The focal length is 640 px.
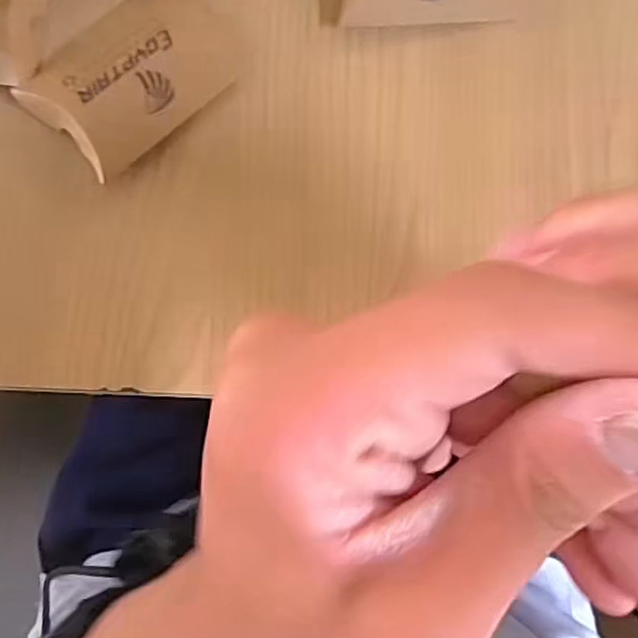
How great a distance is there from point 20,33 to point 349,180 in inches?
5.94

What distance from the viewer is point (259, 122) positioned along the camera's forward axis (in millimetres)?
272

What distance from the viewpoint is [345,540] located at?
4.44 inches

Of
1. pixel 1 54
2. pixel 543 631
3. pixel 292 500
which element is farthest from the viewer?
pixel 543 631

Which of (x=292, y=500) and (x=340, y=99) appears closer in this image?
(x=292, y=500)

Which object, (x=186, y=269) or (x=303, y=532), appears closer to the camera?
(x=303, y=532)

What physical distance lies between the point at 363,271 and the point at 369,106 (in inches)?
2.87

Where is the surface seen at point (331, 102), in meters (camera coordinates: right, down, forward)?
(0.005, -0.094, 0.276)

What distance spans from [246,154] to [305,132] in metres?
0.03

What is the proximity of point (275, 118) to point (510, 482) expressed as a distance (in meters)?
0.21

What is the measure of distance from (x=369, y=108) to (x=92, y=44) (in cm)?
12.2

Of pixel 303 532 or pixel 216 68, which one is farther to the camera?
pixel 216 68

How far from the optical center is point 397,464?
113 millimetres

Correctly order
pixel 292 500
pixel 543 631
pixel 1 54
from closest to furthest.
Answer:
pixel 292 500
pixel 1 54
pixel 543 631

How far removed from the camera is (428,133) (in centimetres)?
27.6

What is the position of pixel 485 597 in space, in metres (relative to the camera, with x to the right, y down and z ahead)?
(0.028, 0.047, 0.112)

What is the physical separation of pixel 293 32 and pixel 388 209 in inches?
3.50

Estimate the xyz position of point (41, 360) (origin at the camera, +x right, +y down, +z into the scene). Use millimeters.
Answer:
(-112, 16, 255)

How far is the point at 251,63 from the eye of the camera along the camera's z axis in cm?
27.3

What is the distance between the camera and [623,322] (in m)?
0.10

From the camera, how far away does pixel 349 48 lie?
0.913 feet

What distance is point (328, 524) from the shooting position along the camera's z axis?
11.2 cm

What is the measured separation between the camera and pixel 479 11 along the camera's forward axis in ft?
0.92
